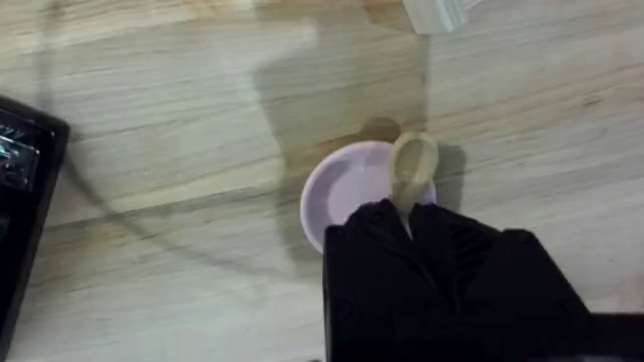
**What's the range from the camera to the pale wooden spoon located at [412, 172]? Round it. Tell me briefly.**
About 20 cm.

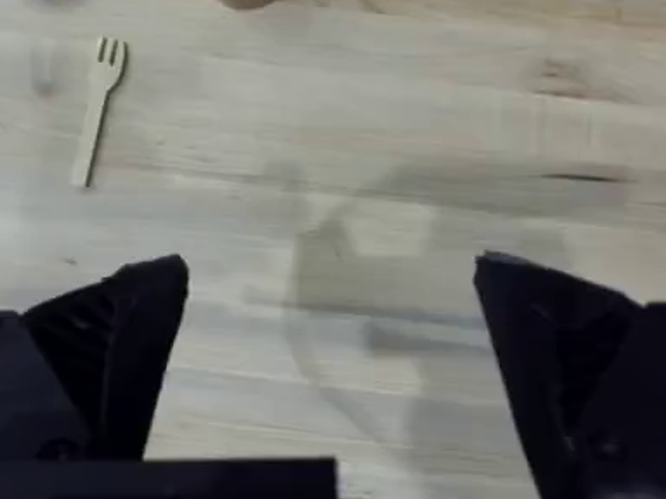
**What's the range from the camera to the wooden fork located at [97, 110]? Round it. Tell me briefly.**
About 47 cm.

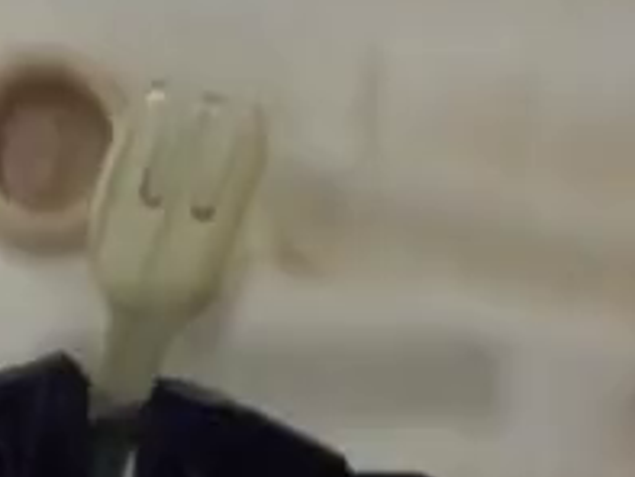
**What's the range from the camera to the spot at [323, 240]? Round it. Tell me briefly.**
About 44 cm.

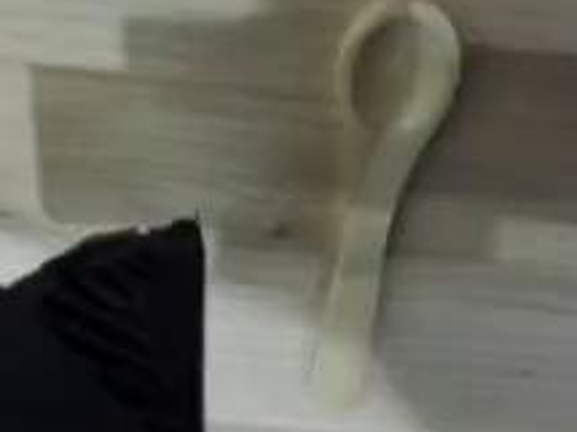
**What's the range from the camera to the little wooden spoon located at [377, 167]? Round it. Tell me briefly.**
About 22 cm.

